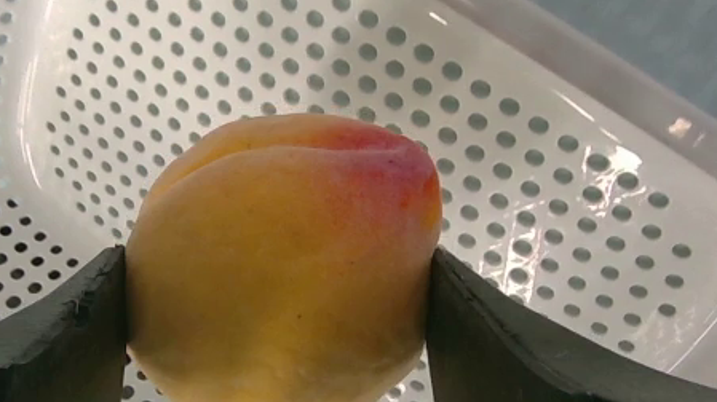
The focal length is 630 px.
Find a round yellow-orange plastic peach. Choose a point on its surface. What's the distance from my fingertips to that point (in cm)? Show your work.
Where the fingertips would meet: at (278, 252), depth ≈ 14.9 cm
Round yellow-orange plastic peach: at (280, 281), depth ≈ 11.8 cm
Forward = object depth − fingertip depth = 11.8 − 14.9 = -3.1 cm
Right of the fingertips ≈ 0.1 cm
Down from the fingertips ≈ 0.2 cm
Distance = √(forward² + right² + down²) = √((-3.1)² + 0.1² + 0.2²) = 3.1 cm
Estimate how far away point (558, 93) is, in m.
0.21
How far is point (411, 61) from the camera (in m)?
0.23
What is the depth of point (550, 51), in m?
0.14
